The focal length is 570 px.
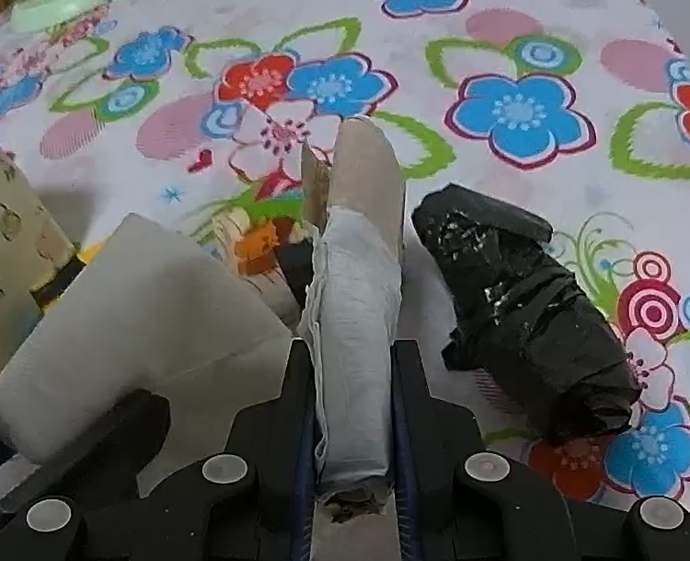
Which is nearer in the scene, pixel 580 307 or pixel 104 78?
pixel 580 307

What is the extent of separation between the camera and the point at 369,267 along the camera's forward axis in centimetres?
12.2

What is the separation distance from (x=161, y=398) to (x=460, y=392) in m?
0.111

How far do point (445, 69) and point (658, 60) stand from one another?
14.3cm

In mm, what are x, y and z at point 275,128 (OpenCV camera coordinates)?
(-39, -83, 304)

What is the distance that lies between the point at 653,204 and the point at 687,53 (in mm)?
577

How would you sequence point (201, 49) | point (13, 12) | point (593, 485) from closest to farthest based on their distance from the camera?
point (593, 485), point (201, 49), point (13, 12)

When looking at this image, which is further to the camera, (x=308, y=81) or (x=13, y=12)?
(x=13, y=12)

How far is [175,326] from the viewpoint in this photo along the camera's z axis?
13.4 centimetres

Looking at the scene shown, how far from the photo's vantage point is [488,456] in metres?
0.084

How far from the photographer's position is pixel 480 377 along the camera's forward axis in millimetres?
201

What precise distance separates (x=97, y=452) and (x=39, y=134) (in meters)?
0.330

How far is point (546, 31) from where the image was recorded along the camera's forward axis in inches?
13.21

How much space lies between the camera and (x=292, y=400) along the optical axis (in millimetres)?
99

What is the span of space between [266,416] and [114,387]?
0.149ft

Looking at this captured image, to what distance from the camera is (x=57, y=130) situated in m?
0.354

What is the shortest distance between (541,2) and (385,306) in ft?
1.147

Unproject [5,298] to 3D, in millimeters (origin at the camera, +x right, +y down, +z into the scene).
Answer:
(-151, 12, 221)

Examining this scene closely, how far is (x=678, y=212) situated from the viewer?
0.229m

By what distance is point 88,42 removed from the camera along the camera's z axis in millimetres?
442

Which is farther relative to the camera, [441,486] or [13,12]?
[13,12]

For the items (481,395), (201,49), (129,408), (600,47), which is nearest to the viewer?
(129,408)

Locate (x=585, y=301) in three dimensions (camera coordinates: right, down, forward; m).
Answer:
(0.083, 0.009, 0.183)
